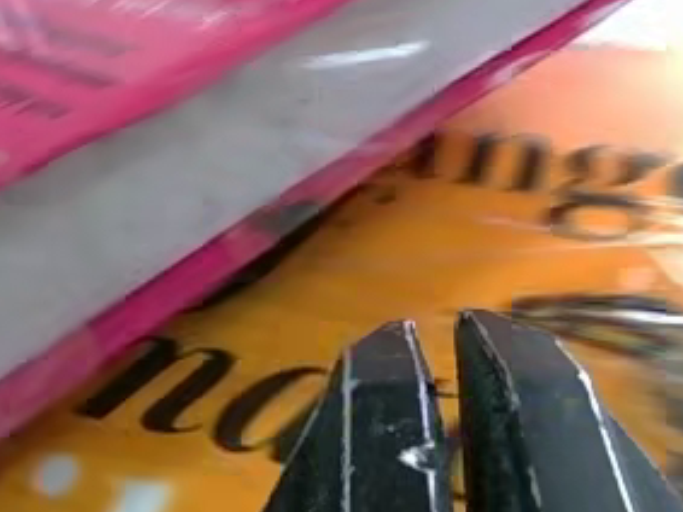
more distant: the surface at (553,409) or the surface at (213,315): The surface at (213,315).
distant one of the surface at (189,136), the surface at (546,201): The surface at (546,201).
depth reading for the surface at (254,397): 0.13m.
estimated depth of the surface at (97,92): 0.12m.
